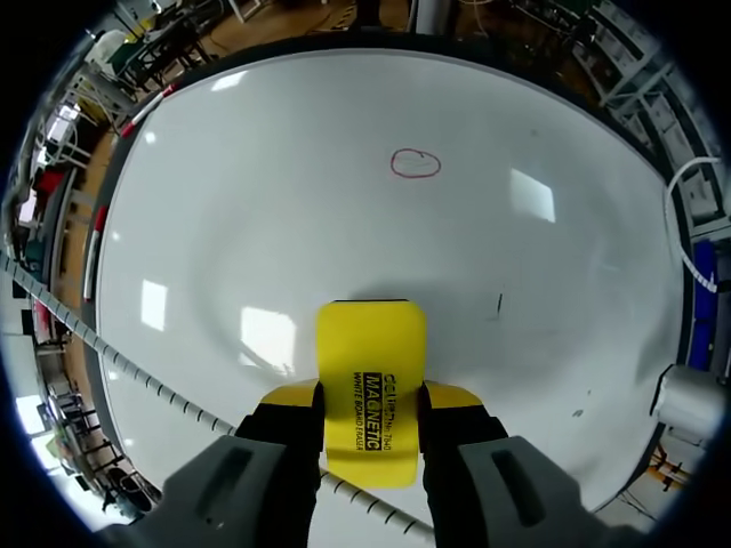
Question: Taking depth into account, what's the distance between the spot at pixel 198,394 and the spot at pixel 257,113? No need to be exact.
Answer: Around 25 centimeters

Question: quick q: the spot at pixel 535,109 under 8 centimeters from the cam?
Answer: No

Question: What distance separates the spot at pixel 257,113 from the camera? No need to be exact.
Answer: Around 16 centimeters

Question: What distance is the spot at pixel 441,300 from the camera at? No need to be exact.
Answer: Around 14 centimeters

